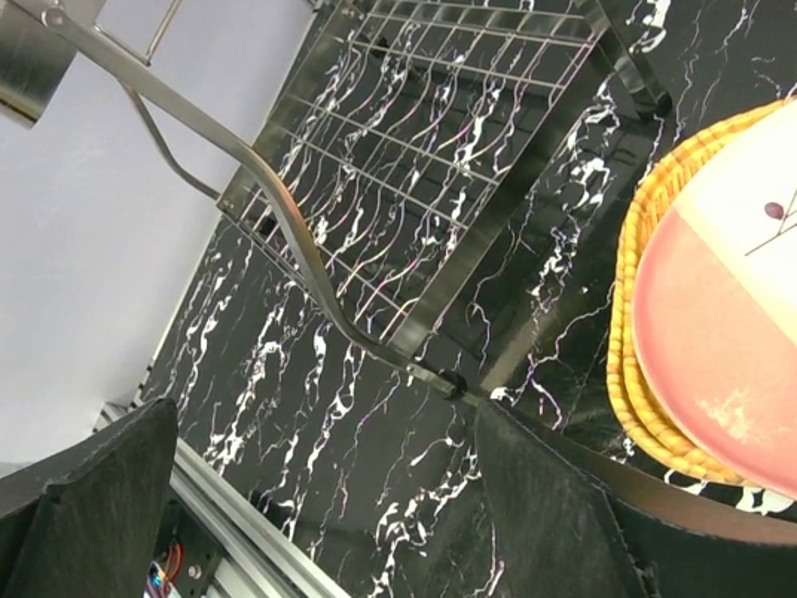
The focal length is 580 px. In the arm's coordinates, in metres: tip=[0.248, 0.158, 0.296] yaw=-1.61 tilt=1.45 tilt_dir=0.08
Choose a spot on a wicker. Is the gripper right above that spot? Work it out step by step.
Wicker: pixel (641, 415)
Going straight down, the gripper lands at: (665, 550)
Error right in the image ≈ 0.022 m, ignoring height (the point only appears left of the landing spot because of the viewpoint)
Error up in the image ≈ 0.058 m
Image right, in the arm's axes = (cos(yaw), sin(yaw)) = (cos(-1.61), sin(-1.61)) = (-0.039, -0.999)
Image up, in the arm's axes = (-sin(yaw), cos(yaw)) = (0.999, -0.039)
Move = error right · image right + error up · image up = 0.022 · (-0.039, -0.999) + 0.058 · (0.999, -0.039) = (0.057, -0.024) m
New position = tip + move = (0.248, 0.158) + (0.057, -0.024) = (0.305, 0.134) m
Length of the move = √(0.057² + (-0.024)²) = 0.062 m
Lined up (within 0.02 m)? 0.062 ≥ 0.02, so no
